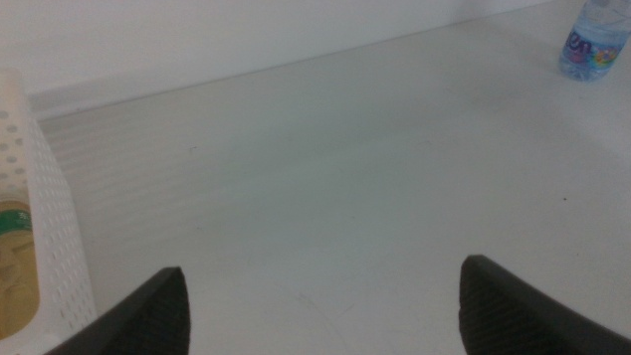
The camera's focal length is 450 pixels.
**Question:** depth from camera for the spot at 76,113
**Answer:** About 563 millimeters from the camera.

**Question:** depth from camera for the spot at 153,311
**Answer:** About 95 millimeters from the camera.

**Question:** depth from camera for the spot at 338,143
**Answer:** About 524 millimeters from the camera.

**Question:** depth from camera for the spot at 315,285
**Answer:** About 402 millimeters from the camera.

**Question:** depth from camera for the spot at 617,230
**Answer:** About 438 millimeters from the camera.

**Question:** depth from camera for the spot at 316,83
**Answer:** About 603 millimeters from the camera.

